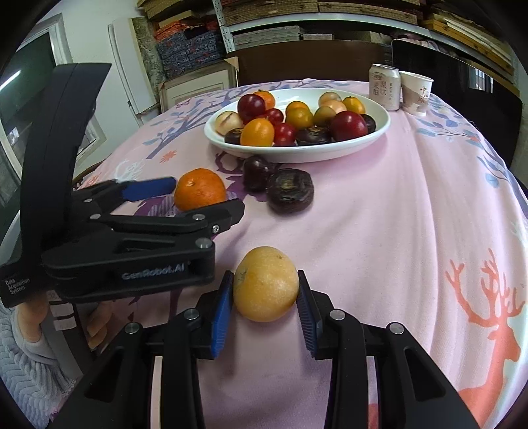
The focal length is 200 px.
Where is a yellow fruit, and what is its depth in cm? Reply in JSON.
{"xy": [266, 284], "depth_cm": 10.0}
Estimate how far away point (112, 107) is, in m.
0.877
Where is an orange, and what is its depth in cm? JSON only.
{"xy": [200, 189], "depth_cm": 15.9}
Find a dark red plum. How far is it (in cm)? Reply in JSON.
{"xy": [257, 173], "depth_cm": 17.8}
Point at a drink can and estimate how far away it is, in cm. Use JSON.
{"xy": [384, 86], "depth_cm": 25.6}
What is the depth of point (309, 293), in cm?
9.5
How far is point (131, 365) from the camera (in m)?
0.044
